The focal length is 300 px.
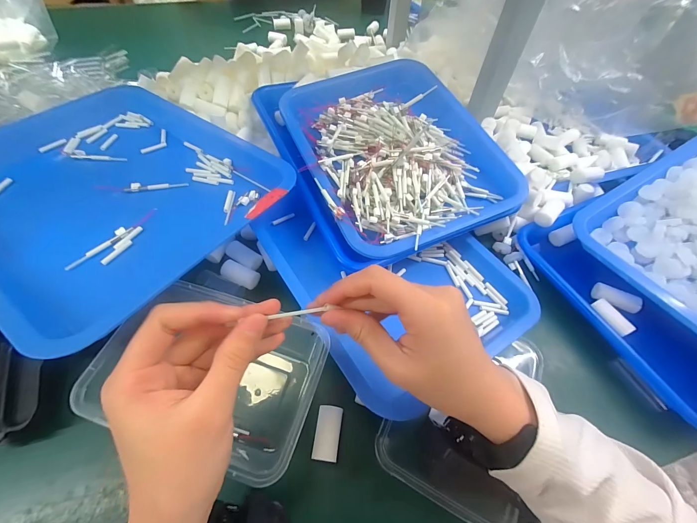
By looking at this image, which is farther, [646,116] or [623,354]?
[646,116]

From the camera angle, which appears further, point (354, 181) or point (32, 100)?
point (32, 100)

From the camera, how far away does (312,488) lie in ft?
0.78

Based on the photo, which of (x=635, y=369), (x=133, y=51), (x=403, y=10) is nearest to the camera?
(x=635, y=369)

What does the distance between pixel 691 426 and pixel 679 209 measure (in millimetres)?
235

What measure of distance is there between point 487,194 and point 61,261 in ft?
1.45

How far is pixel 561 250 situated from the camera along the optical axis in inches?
15.02

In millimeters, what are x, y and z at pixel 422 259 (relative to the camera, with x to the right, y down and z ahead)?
(88, -3, 359)

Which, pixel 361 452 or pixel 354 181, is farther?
pixel 354 181

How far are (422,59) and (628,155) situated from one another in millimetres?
368

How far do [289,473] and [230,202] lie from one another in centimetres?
26.1

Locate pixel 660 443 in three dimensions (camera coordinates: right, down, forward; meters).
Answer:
(0.280, 0.163, 0.271)

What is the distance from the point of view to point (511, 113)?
51.8cm

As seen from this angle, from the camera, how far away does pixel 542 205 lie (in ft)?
1.25

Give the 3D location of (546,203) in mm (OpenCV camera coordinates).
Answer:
(248, -73, 379)

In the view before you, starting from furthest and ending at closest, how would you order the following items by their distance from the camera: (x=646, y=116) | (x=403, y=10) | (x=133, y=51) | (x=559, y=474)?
(x=133, y=51), (x=403, y=10), (x=646, y=116), (x=559, y=474)

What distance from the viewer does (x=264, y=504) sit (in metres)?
0.19

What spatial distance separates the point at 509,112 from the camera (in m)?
0.52

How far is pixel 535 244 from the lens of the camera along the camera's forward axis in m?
0.40

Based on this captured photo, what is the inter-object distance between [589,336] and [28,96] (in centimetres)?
71.7

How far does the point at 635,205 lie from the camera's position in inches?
13.81

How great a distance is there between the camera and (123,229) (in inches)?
11.67

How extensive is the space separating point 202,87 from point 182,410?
454 millimetres
